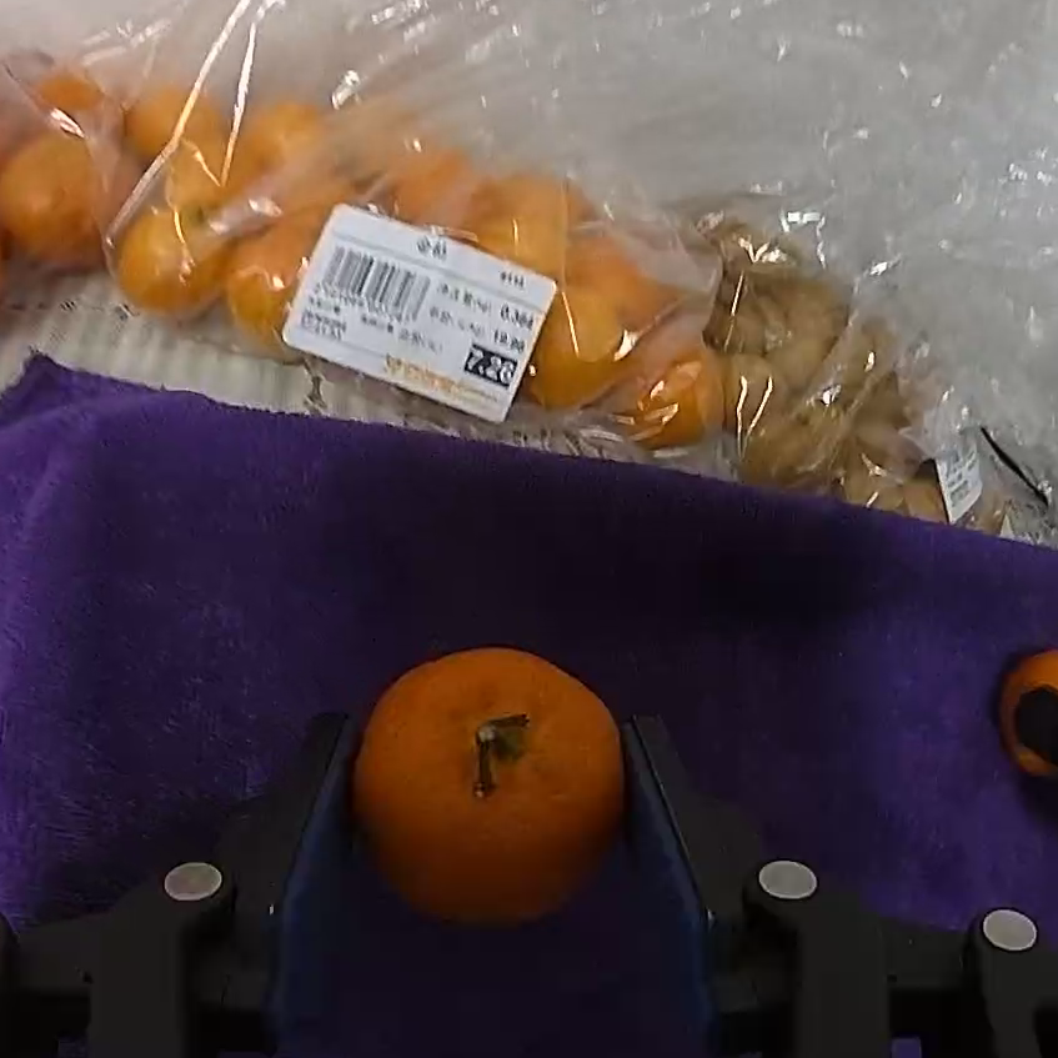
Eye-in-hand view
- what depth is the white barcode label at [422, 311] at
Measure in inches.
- Approximately 6.7 in.
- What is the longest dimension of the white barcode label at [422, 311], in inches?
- It's about 2.3 in long.
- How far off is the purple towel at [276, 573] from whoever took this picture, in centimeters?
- I'd say 12.7 cm.
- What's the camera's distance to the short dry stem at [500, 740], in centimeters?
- Close to 10.1 cm.
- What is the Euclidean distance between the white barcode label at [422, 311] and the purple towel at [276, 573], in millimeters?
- It's about 76 mm.
